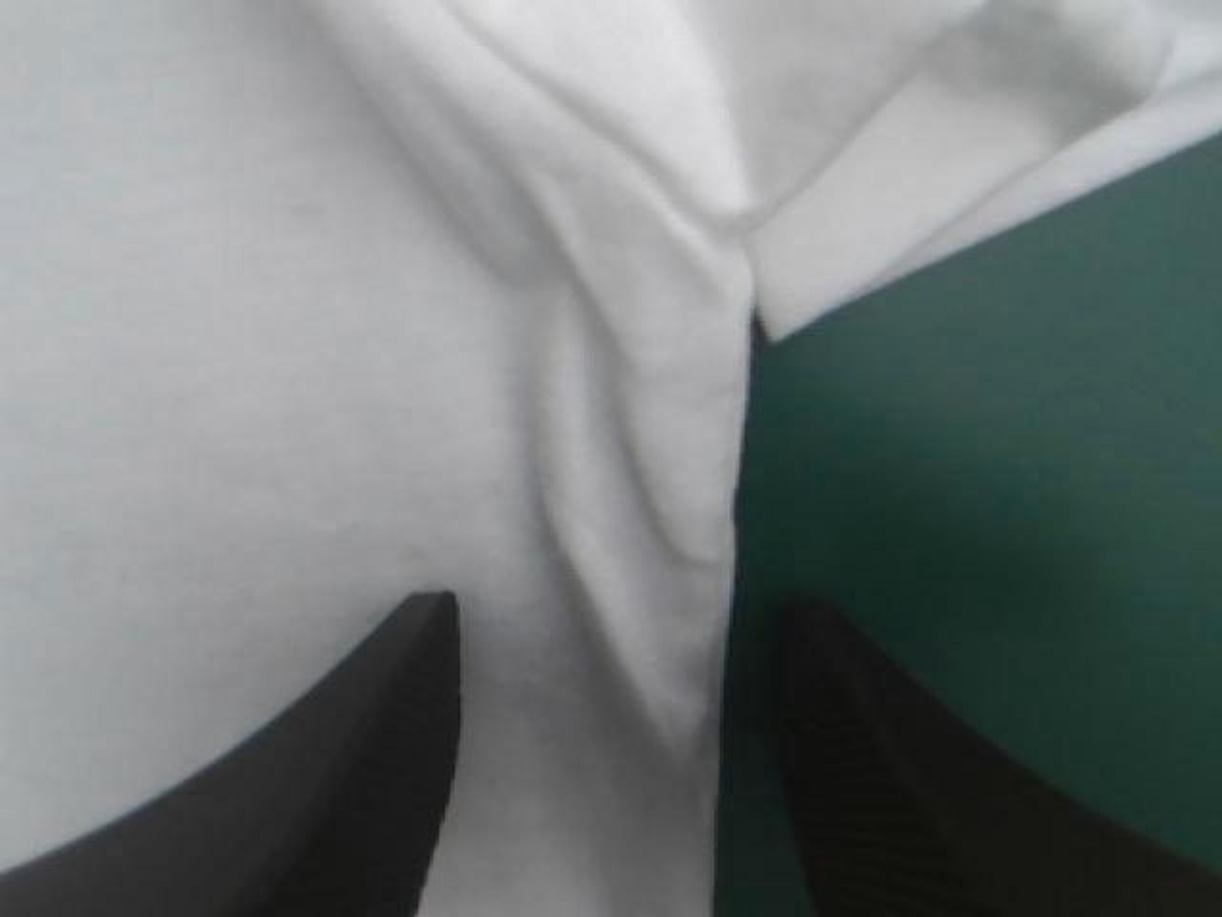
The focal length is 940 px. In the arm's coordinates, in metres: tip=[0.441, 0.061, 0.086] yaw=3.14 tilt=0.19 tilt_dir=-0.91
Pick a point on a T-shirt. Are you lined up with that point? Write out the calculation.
T-shirt: at (249, 323)
Going straight down, the gripper lands at: (620, 657)
Error right in the image ≈ -0.047 m
Error up in the image ≈ 0.042 m
Image right, in the arm's axes = (cos(yaw), sin(yaw)) = (cos(3.14), sin(3.14)) = (-1.000, 0.002)
Image up, in the arm's axes = (-sin(yaw), cos(yaw)) = (-0.002, -1.000)
Move = error right × image right + error up × image up = -0.047 × (-1.000, 0.002) + 0.042 × (-0.002, -1.000) = (0.047, -0.042) m
New position = tip + move = (0.441, 0.061) + (0.047, -0.042) = (0.488, 0.019) m
Length of the move = √(0.047² + (-0.042)²) = 0.063 m
Lined up (within 0.02 m)? 0.063 ≥ 0.02, so no
